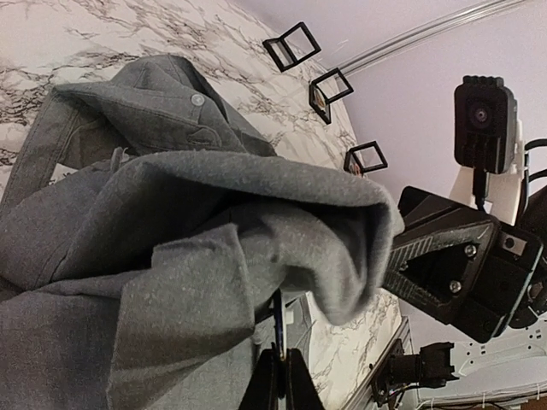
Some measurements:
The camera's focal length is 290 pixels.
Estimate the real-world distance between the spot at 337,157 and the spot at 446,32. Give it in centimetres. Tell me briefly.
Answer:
About 51.3 cm.
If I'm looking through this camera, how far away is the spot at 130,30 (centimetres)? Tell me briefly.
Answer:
Approximately 24.1 cm.
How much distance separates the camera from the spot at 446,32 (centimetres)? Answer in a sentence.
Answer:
That's 59.9 cm.
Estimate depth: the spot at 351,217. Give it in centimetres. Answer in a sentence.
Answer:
Its depth is about 9.2 cm.
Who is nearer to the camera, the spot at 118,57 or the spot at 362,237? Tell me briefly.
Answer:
Looks like the spot at 362,237.
